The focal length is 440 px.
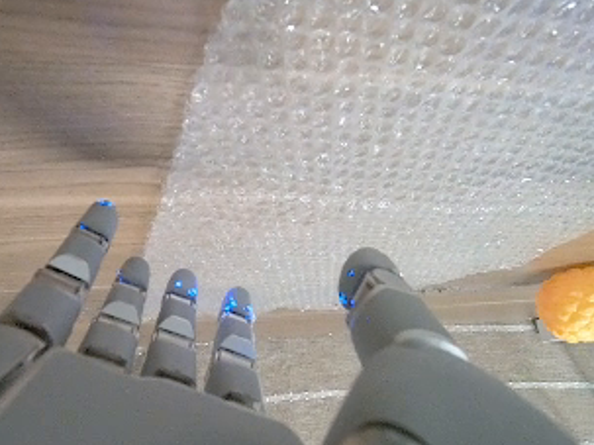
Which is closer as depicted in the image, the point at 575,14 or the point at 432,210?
the point at 575,14

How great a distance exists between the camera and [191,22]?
16.4 cm

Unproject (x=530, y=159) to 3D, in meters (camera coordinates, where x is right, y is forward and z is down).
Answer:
(0.141, 0.315, -0.033)

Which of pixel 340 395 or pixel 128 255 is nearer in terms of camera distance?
pixel 128 255

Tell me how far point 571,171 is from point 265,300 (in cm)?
31.5

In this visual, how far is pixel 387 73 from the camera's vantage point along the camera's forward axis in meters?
0.213

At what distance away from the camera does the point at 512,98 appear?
0.822 feet

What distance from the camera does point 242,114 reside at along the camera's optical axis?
0.705 ft

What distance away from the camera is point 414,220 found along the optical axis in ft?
1.233

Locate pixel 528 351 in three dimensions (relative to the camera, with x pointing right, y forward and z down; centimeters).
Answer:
(46.1, 98.3, 25.2)

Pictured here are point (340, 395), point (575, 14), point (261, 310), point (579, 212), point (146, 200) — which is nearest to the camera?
point (575, 14)

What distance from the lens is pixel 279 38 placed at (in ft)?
0.588

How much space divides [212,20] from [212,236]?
0.622 ft

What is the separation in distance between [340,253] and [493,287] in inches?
13.03

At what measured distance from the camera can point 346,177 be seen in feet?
0.935

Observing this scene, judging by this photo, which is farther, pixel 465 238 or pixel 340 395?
pixel 340 395

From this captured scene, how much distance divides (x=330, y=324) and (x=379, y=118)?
55.2cm

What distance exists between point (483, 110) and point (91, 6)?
19.5cm

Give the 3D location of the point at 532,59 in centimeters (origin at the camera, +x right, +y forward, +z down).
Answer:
(10.0, 22.7, -6.4)

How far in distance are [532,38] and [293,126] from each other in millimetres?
102

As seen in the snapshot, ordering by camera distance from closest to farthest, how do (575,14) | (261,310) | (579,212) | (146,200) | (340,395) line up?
1. (575,14)
2. (146,200)
3. (579,212)
4. (261,310)
5. (340,395)

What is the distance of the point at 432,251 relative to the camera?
18.00 inches

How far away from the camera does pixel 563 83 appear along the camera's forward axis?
24.7 cm
